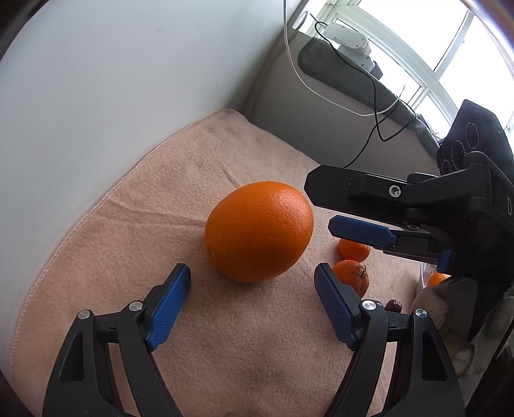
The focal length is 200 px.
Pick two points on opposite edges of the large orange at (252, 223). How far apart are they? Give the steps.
Actual size ~ 5.8 cm
Edges: (230, 193), (287, 269)
Size in pixels = sqrt((287 - 230)**2 + (269 - 193)**2) = 95 px
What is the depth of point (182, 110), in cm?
16.9
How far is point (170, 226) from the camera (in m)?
0.135
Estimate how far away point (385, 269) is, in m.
0.218
